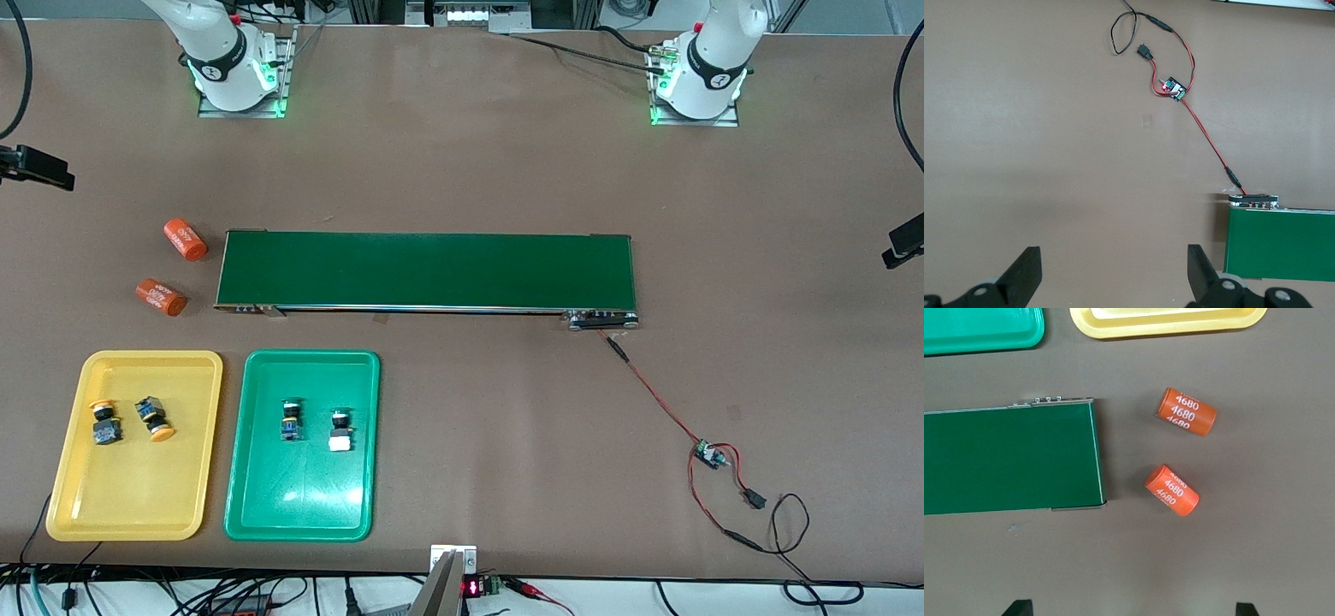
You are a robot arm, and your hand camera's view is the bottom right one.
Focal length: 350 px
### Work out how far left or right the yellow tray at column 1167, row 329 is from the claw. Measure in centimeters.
2.4 cm to the right, more or less.

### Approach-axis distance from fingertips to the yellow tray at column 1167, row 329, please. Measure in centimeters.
Looks like 33.1 cm.

